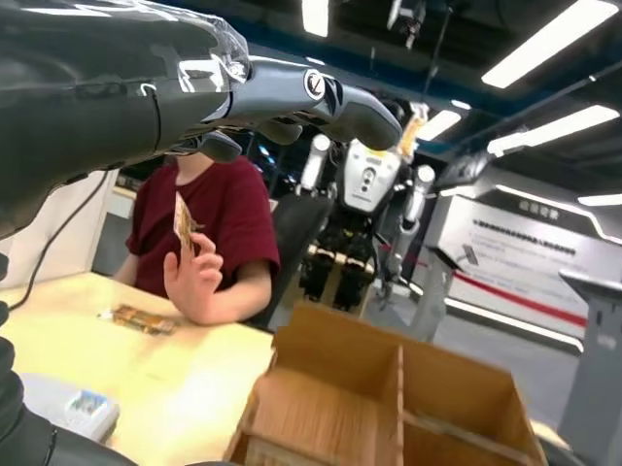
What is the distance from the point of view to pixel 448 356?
34.7cm

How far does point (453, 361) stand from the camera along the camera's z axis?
34.7 centimetres

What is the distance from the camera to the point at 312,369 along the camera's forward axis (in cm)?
36.3

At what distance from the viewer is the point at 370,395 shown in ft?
1.196
